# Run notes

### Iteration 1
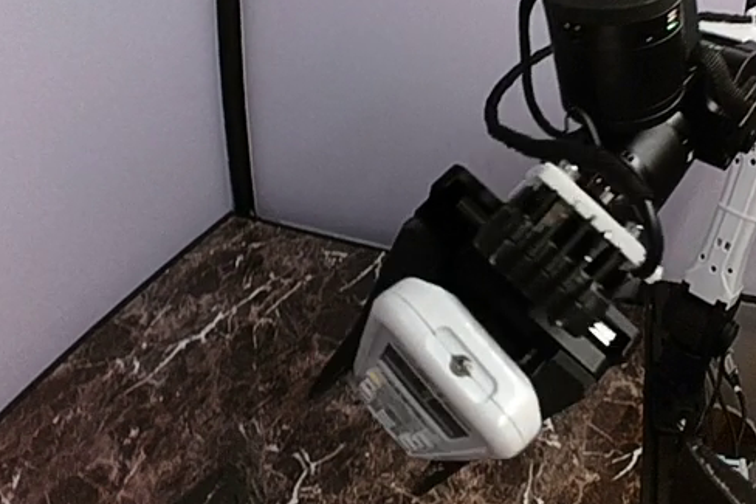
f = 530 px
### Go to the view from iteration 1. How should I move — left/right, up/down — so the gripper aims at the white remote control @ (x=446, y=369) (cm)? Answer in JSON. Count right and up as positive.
{"right_cm": -0.5, "up_cm": 0.7}


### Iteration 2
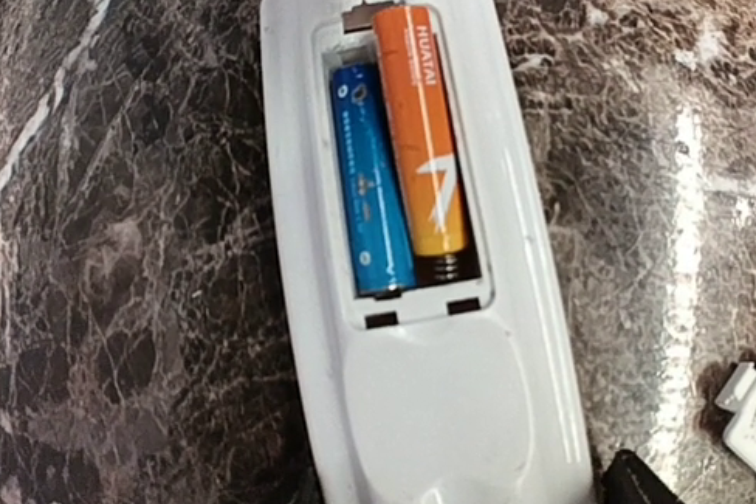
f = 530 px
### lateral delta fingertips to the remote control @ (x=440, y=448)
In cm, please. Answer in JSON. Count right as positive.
{"right_cm": -0.5}

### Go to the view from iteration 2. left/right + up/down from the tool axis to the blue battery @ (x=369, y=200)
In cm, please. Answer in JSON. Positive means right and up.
{"right_cm": -1.7, "up_cm": 5.1}

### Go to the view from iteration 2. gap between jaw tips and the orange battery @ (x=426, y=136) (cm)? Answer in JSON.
{"result_cm": 6.5}

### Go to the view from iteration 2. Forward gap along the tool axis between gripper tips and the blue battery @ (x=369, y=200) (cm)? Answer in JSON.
{"result_cm": 1.8}

